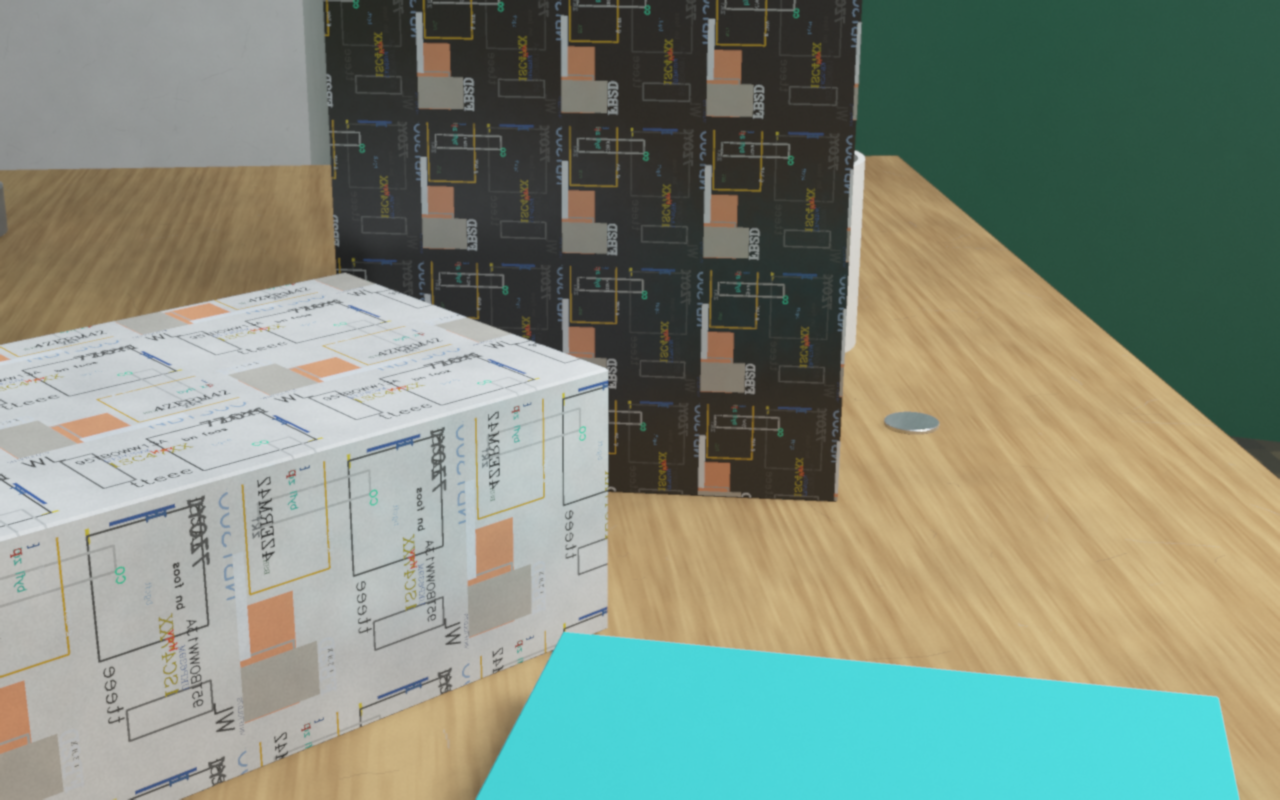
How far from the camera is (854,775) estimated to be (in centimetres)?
48.3

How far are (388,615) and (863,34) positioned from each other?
9.939 ft

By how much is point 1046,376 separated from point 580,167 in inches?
11.54

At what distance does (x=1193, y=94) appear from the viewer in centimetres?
328.1

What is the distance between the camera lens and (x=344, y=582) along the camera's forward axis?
1.745ft

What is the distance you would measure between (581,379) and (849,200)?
156mm

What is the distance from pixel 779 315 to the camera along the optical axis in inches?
27.38

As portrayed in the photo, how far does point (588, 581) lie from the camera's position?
602mm

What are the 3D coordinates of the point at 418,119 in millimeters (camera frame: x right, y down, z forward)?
(-83, -105, 683)

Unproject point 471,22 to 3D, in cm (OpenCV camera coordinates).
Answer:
(-6.2, -13.8, 66.9)

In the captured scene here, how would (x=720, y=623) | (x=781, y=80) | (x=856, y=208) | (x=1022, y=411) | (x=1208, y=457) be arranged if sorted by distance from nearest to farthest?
(x=720, y=623), (x=781, y=80), (x=1208, y=457), (x=1022, y=411), (x=856, y=208)

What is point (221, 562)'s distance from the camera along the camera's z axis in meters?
0.501

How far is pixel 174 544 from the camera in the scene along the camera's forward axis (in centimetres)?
48.9

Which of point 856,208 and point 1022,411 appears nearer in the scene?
point 1022,411

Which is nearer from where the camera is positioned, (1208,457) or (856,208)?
(1208,457)

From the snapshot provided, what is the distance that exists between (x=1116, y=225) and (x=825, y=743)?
119.99 inches

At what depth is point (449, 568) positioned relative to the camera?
55.8cm

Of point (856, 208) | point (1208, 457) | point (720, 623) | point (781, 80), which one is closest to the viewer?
point (720, 623)

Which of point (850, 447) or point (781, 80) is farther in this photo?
point (850, 447)

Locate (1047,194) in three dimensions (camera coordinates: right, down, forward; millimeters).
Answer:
(764, -385, 3422)

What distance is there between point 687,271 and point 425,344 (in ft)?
0.425

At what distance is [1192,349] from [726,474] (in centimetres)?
289.0

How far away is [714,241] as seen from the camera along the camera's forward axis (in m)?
0.688
